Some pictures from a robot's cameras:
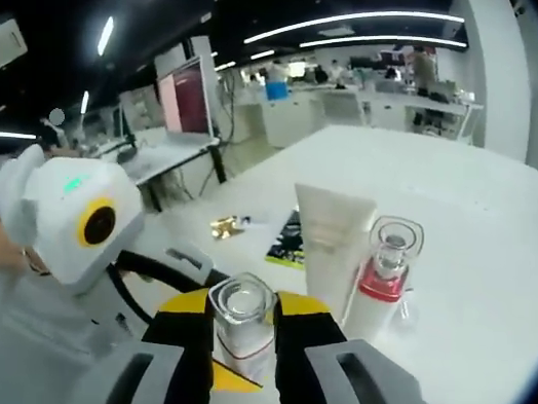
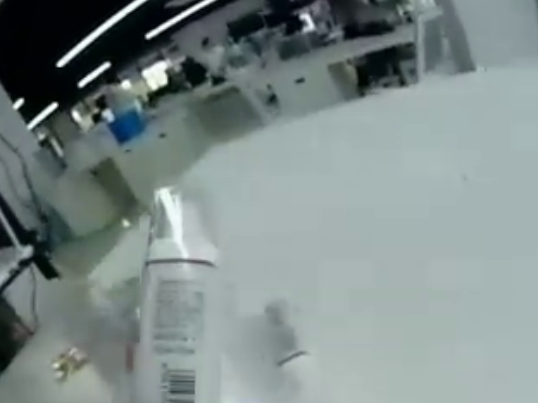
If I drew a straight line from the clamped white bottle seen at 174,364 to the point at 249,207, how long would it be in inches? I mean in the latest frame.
Roughly 22.1 inches in a straight line.
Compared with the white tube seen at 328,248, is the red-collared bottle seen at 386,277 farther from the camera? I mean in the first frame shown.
No
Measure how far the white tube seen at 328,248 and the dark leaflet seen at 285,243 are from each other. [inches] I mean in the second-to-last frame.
~8.9 inches
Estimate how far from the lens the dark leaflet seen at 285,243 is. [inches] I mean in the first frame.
Around 14.9 inches.
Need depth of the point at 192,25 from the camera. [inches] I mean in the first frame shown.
Depth: 13.2 inches.
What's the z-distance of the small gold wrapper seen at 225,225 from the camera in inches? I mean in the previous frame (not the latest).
Maybe 17.8 inches.
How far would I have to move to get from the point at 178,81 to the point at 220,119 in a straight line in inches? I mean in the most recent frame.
My estimate is 135.2 inches.
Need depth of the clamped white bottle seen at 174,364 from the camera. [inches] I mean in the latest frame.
The clamped white bottle seen at 174,364 sits about 4.0 inches away.
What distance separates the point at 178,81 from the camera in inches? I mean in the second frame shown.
Close to 202.5 inches.
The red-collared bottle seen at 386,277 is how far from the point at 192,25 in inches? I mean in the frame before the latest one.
approx 21.1 inches
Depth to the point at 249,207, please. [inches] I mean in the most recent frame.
It's about 26.0 inches away.
